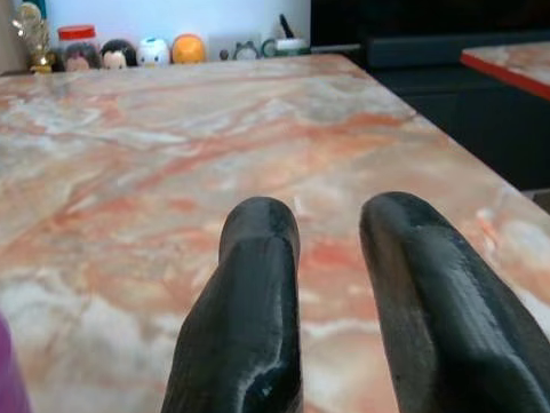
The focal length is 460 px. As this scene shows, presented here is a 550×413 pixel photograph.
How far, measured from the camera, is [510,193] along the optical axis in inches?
14.58

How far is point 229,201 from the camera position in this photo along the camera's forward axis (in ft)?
1.22

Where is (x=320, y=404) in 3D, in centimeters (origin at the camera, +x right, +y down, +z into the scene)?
(2.0, 8.8, 20.2)

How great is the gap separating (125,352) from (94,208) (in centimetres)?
16.9

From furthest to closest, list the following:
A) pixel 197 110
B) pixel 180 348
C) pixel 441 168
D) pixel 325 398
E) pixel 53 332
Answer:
1. pixel 197 110
2. pixel 441 168
3. pixel 53 332
4. pixel 325 398
5. pixel 180 348

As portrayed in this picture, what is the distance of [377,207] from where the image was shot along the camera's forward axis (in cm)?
9.8

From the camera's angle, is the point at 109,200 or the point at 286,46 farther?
the point at 286,46

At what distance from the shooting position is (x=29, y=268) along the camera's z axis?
0.30m

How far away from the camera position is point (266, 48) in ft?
4.95

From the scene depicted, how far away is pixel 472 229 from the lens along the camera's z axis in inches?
12.85

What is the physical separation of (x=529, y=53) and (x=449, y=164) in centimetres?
54.5

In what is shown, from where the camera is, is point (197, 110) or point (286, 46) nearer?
point (197, 110)

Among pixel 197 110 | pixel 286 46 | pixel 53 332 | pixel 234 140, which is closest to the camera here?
pixel 53 332

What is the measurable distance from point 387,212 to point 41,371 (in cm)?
20.5

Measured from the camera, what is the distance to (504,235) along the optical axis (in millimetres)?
318

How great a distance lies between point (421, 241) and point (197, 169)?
36.9 centimetres

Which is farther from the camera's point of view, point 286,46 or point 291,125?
point 286,46

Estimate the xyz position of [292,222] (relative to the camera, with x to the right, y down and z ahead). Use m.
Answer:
(0.004, 0.003, 0.096)

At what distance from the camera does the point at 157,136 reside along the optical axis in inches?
20.21

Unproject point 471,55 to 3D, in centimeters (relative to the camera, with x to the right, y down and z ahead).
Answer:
(35.1, -26.9, 83.6)

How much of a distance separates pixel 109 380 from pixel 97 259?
109 millimetres

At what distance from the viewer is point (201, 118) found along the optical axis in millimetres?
565

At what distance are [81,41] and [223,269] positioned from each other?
1425 mm
